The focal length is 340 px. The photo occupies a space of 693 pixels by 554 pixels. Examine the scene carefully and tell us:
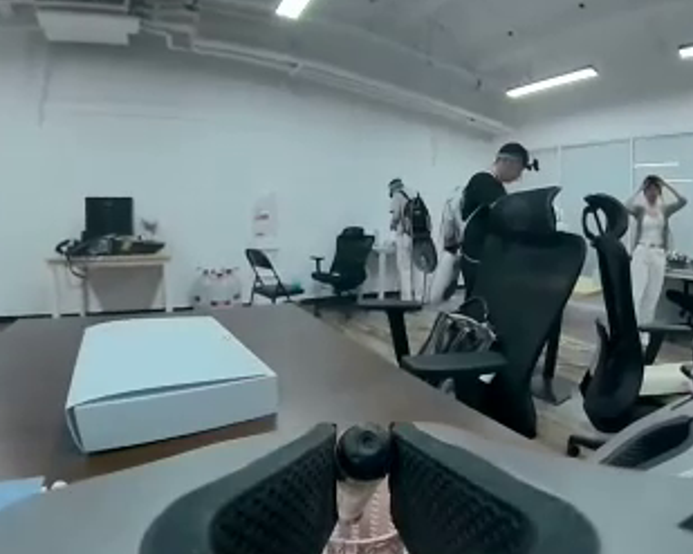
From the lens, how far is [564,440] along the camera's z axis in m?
1.463

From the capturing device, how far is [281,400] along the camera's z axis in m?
0.482

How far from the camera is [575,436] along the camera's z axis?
4.395ft

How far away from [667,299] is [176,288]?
214.25 inches

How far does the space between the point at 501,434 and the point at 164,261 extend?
2791 mm

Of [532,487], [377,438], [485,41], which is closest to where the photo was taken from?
[532,487]

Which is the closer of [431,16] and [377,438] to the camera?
[377,438]

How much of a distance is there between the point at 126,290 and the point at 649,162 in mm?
6354

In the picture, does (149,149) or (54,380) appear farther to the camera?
(149,149)

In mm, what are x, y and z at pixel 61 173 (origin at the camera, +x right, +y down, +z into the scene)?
(-2820, -978, 2711)

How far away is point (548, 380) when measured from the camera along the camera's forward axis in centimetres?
207.2

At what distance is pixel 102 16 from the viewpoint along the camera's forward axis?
2.187 meters

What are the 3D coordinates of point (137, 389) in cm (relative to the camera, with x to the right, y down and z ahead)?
(-23.6, 12.9, 34.6)

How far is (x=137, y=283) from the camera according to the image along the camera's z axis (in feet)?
10.301

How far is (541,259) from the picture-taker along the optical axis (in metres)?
0.906

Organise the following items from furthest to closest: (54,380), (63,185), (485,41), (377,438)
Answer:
(485,41) → (63,185) → (54,380) → (377,438)

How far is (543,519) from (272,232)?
3905 millimetres

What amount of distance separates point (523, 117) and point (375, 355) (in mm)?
5809

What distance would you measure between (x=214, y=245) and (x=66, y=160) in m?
1.764

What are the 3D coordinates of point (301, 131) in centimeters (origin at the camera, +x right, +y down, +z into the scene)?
(-54.7, -174.1, 382.5)

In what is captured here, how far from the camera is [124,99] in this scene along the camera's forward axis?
9.472 ft

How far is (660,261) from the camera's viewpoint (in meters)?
2.582

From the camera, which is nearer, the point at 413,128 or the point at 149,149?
the point at 149,149
